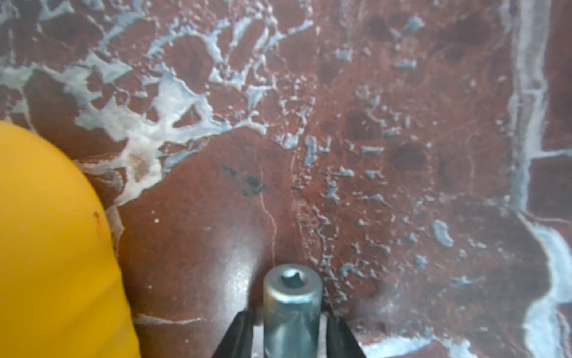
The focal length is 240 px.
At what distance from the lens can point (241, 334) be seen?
0.079m

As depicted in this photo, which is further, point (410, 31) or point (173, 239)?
point (173, 239)

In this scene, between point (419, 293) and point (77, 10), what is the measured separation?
0.494ft

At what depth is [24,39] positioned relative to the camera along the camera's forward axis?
0.287ft

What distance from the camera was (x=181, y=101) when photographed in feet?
0.280

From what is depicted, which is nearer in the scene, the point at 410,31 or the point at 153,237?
the point at 410,31

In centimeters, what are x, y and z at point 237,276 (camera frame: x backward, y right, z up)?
(-9.7, -1.9, -3.6)

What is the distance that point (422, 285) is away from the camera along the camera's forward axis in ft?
0.292

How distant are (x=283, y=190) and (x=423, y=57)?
5.8 cm

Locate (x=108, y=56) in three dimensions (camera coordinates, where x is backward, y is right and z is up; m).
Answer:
(-0.085, -0.061, 0.039)

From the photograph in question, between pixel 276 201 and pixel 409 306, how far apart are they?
0.062 metres

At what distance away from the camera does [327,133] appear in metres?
0.082

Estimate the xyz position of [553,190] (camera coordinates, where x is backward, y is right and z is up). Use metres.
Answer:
(-0.077, 0.085, -0.003)

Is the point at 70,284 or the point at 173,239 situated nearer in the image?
the point at 70,284

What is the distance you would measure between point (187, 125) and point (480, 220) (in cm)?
10.5

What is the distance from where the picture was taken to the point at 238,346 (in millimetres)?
74

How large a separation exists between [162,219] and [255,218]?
1.48 inches

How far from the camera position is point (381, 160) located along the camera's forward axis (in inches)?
3.21

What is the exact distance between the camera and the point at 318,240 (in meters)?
0.090

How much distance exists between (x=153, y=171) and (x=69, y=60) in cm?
4.5

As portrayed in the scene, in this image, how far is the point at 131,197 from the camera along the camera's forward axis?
3.76 inches
